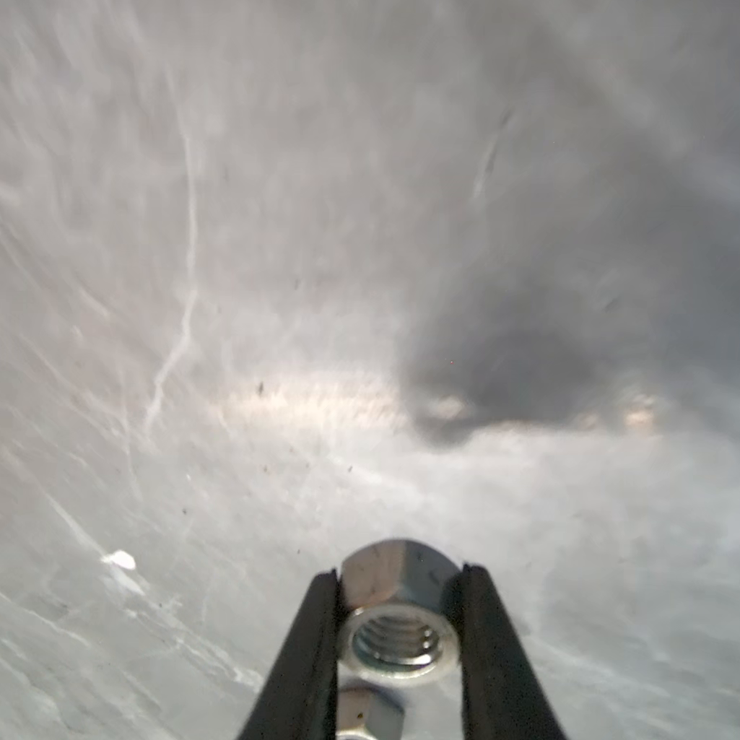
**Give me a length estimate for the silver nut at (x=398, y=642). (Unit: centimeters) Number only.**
2.7

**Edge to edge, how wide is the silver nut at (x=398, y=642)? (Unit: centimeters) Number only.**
1.8

